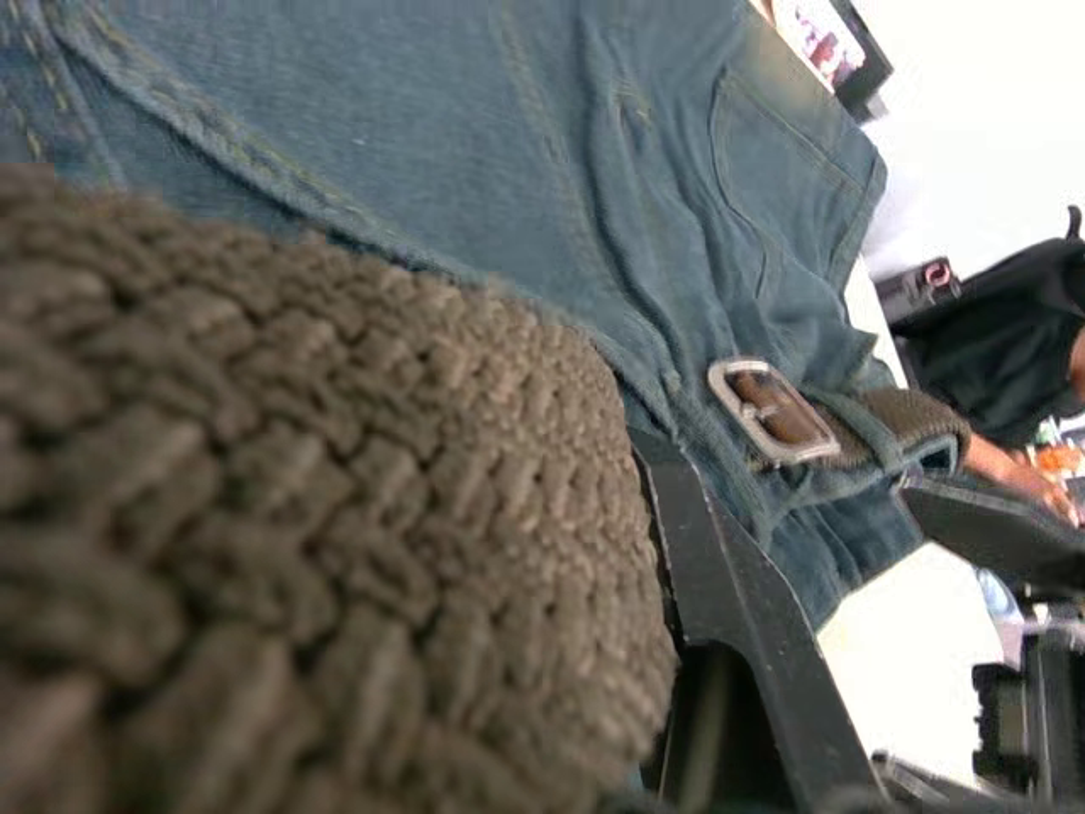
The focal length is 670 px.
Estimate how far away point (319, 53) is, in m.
0.150
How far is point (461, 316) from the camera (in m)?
0.061
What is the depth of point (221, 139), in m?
0.123
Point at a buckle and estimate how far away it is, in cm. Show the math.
Pixel: (782, 423)
Edge pixels: (730, 359), (811, 460)
Span in pixels = sqrt((811 - 730)**2 + (460 - 359)**2) = 129 px
True span ~ 4.2 cm
Distance from the camera = focal length * true span / span in pixels = 670 * 4.2 / 129 = 21.8 cm
